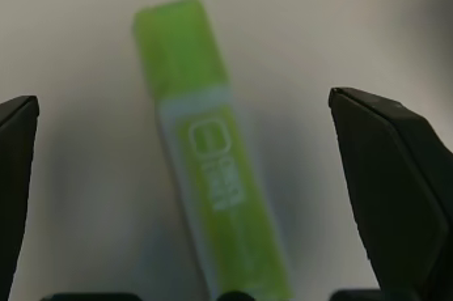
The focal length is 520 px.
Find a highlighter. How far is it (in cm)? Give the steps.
Location: (211, 166)
Opposite edges: (172, 171), (246, 148)
Size in pixels = √((246 - 172)² + (171 - 148)²) = 77 px
True size ≈ 2.4 cm
Depth = focal length × true size / size in pixels = 520 × 2.4 / 77 = 16.2 cm
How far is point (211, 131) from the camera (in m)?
0.16
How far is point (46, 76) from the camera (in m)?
0.18
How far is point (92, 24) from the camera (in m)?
0.18
